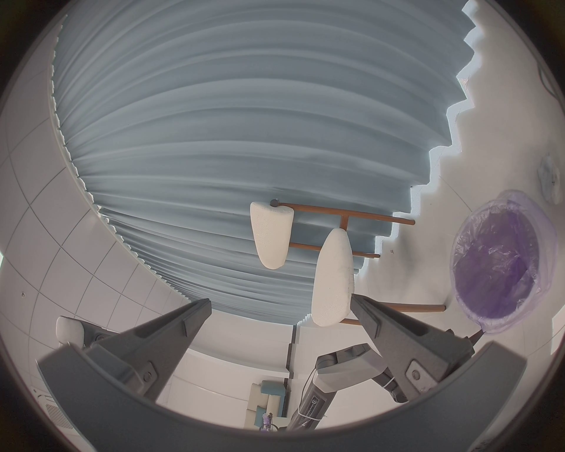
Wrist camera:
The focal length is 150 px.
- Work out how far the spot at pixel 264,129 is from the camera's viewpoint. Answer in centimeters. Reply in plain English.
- The spot at pixel 264,129 is at a depth of 50.1 centimeters.
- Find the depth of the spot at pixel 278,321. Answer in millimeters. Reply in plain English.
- The spot at pixel 278,321 lies at roughly 3161 millimeters from the camera.
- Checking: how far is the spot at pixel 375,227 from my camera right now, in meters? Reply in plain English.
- From where the picture was taken, the spot at pixel 375,227 is about 0.773 meters away.
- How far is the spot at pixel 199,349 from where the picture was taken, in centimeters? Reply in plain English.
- The distance between the lens and the spot at pixel 199,349 is 277.6 centimeters.
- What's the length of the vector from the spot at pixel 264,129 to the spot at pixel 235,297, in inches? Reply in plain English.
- The direct distance between the spot at pixel 264,129 and the spot at pixel 235,297 works out to 89.6 inches.
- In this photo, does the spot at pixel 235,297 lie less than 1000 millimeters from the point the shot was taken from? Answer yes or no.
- No
